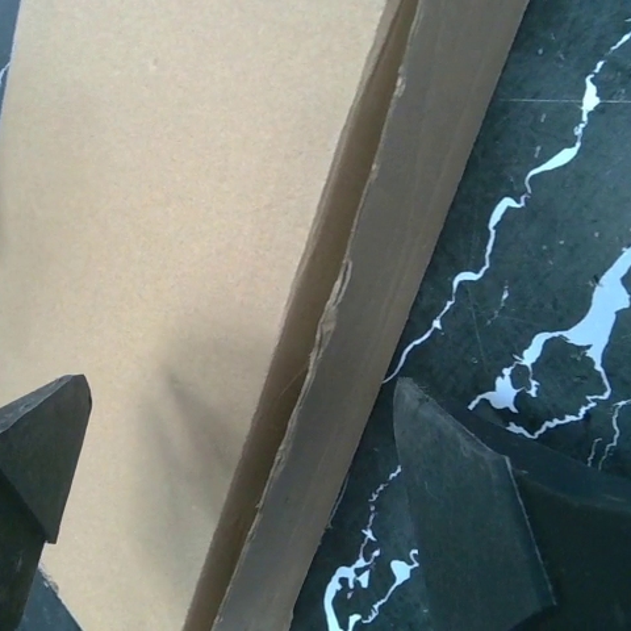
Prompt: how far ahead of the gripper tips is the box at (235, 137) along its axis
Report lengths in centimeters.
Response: 5.2 cm

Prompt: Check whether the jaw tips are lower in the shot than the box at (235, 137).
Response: yes

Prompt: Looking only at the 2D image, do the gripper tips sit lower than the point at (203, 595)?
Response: no

